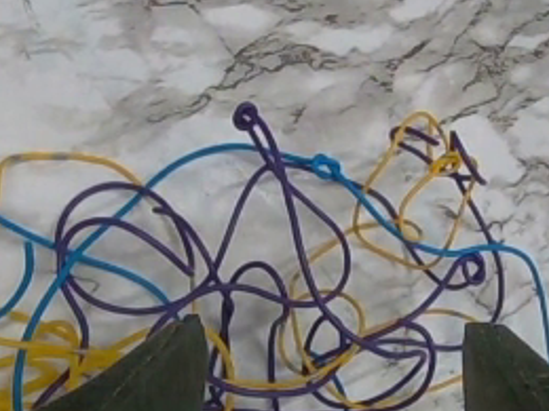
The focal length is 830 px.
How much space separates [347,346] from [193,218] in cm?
6.3

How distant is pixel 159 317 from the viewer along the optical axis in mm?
245

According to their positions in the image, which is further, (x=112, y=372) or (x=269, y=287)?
(x=269, y=287)

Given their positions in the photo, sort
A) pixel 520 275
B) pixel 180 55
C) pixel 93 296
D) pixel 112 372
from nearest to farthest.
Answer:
pixel 112 372 → pixel 93 296 → pixel 180 55 → pixel 520 275

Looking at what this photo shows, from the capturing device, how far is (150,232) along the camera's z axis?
24.8cm

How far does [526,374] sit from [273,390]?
0.149 metres

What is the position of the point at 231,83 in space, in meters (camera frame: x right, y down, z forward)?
(-0.013, -0.038, 0.265)

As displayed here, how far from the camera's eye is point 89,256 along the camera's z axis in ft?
0.792

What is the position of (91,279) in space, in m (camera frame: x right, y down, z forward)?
(-0.051, 0.021, 0.241)

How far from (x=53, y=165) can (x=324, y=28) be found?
99mm

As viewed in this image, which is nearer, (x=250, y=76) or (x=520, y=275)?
(x=250, y=76)

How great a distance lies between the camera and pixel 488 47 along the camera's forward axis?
30.1 centimetres

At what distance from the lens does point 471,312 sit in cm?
28.2

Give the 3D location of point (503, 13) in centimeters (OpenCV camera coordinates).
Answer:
(8.6, -7.2, 30.6)

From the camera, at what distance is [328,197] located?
0.270 meters

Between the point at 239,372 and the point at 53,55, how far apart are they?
10.7 cm

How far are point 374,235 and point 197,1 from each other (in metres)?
0.093

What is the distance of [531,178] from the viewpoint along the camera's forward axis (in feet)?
0.981

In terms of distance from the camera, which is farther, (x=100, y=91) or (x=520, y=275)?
(x=520, y=275)

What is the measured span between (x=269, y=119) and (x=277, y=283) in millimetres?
53

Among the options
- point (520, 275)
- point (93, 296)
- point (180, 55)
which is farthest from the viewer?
point (520, 275)

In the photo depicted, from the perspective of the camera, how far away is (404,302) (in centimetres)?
27.3

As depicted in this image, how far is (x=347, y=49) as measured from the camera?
281 mm
